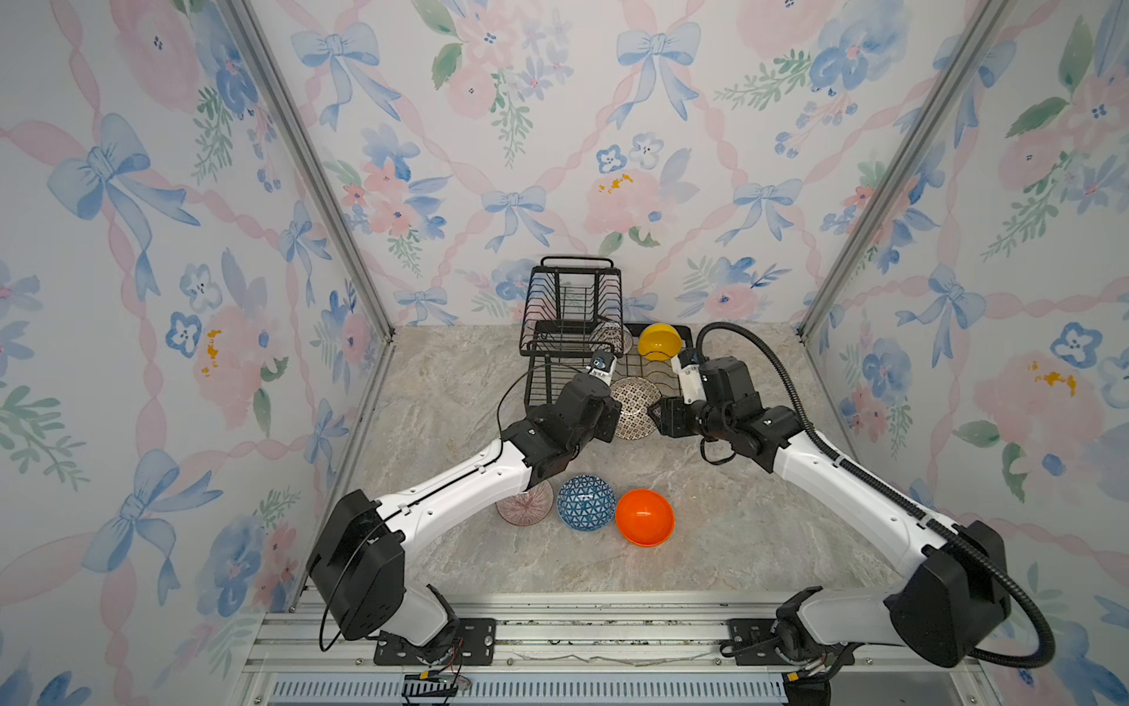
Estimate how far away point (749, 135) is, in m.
0.874
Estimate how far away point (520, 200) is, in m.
0.979
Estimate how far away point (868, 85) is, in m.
0.805
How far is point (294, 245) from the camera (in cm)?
86.6
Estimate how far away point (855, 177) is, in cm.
93.7
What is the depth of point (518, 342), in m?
0.869
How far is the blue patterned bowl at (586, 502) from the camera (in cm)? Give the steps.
True span: about 11.5 cm
Endpoints: (566, 523), (606, 482)
Apparent span = sqrt((606 - 566)^2 + (523 - 482)^2) = 57 px
Focal length: about 440 px
Depth = focal length * true span / apparent span = 440 * 11.5 / 57 = 88.8 cm
